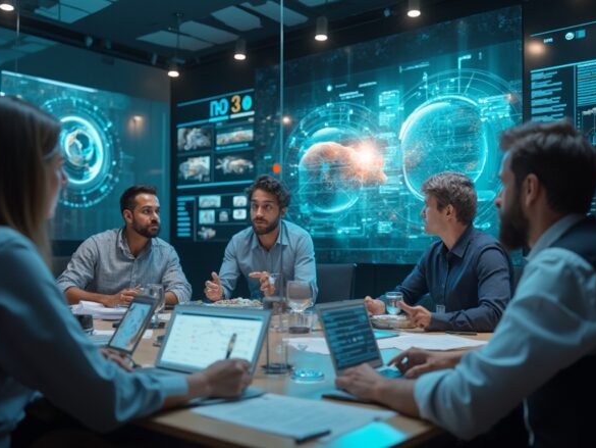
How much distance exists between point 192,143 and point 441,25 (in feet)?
9.23

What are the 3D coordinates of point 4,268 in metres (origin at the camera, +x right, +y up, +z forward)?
(-0.55, -0.08, 1.09)

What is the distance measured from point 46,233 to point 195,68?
205 inches

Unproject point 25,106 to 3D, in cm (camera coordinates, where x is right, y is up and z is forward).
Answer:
(-59, 25, 125)

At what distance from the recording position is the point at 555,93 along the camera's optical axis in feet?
13.3

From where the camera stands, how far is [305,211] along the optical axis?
524 cm

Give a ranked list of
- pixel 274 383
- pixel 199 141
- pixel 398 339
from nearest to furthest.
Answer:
pixel 274 383 < pixel 398 339 < pixel 199 141

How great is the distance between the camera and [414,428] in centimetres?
122

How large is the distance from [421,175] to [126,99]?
321 centimetres

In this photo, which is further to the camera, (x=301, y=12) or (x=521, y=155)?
(x=301, y=12)

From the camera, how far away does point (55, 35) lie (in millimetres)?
5329

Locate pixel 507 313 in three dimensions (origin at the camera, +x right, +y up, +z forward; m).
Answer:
(0.43, -0.18, 1.24)

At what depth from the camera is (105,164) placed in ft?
19.2

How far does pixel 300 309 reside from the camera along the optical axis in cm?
226

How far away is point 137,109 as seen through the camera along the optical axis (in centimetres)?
618

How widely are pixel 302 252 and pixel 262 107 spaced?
2.18m

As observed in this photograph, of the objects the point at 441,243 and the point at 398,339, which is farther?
the point at 441,243

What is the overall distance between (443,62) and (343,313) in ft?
11.3

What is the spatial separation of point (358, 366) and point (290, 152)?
4.02 meters

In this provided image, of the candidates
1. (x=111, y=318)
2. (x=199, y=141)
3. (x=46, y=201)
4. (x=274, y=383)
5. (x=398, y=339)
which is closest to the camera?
(x=46, y=201)

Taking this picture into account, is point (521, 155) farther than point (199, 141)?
No

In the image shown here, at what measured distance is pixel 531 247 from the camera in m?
1.49

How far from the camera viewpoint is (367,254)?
16.1 ft
